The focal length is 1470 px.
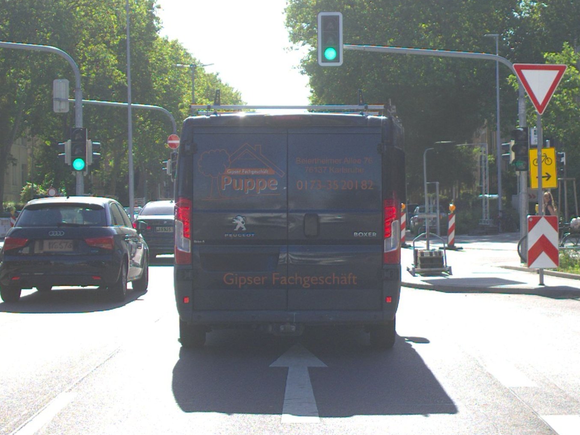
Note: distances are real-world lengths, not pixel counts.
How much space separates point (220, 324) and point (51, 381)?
165cm

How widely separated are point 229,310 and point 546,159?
67.6 ft

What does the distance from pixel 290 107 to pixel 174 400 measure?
3440 millimetres

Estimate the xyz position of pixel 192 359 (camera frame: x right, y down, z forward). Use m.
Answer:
(-0.87, 1.26, 13.17)

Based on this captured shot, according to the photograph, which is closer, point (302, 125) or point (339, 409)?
point (339, 409)

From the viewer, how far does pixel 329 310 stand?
41.7 feet

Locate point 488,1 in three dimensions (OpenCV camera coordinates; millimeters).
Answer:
(10257, -11098, 75735)

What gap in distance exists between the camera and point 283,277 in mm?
12607

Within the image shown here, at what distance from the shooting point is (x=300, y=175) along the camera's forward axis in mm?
12673

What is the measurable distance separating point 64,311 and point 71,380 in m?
7.02

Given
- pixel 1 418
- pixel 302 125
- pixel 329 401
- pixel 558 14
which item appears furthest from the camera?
pixel 558 14

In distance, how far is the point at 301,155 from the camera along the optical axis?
12.7 metres

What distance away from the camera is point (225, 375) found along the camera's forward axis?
11980 mm

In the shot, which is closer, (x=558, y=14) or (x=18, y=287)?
(x=18, y=287)

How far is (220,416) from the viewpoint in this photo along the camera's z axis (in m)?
9.82

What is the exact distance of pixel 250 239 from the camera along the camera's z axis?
12.6m

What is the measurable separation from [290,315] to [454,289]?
10102mm

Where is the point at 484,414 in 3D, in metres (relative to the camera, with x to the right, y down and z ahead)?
(1.32, 1.33, 9.95)

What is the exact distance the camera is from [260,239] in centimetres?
1263

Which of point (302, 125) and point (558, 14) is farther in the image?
point (558, 14)

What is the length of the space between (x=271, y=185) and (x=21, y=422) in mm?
3768

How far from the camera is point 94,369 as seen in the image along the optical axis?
12207 mm

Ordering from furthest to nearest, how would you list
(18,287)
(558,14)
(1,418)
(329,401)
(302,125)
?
(558,14)
(18,287)
(302,125)
(329,401)
(1,418)
